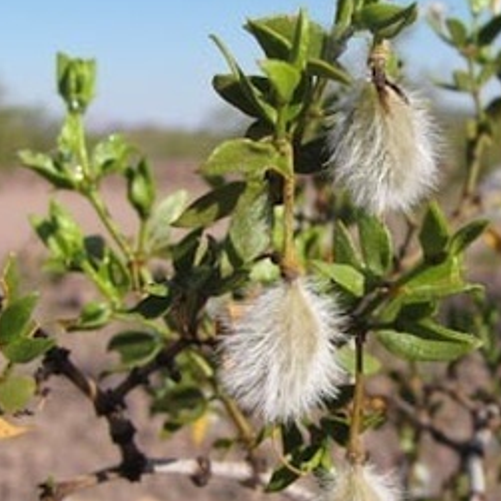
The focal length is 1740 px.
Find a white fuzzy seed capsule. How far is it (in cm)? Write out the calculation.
Pixel: (284, 352)
Edges: (260, 418), (310, 280)
Apparent size = sqrt((310 - 260)**2 + (418 - 280)**2) = 147 px
True size ~ 1.1 cm
Distance = focal length * true size / apparent size = 1740 * 1.1 / 147 = 13.0 cm
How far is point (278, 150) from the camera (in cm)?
12.4
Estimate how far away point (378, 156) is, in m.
0.128
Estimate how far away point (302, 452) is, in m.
0.136
